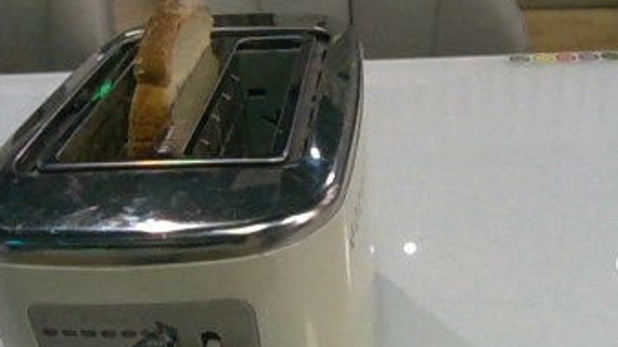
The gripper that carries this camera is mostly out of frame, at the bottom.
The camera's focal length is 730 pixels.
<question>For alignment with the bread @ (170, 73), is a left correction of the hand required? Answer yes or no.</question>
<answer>yes</answer>
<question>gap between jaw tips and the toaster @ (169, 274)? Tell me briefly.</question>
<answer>About 176 mm.</answer>
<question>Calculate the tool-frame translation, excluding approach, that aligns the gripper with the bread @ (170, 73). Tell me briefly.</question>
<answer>Move the gripper 109 mm left and 59 mm down.</answer>
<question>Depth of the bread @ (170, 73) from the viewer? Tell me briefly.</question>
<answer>Maybe 335 mm.</answer>
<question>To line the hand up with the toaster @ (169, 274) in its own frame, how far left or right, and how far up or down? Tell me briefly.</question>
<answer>It's 85 mm left and 89 mm down.</answer>
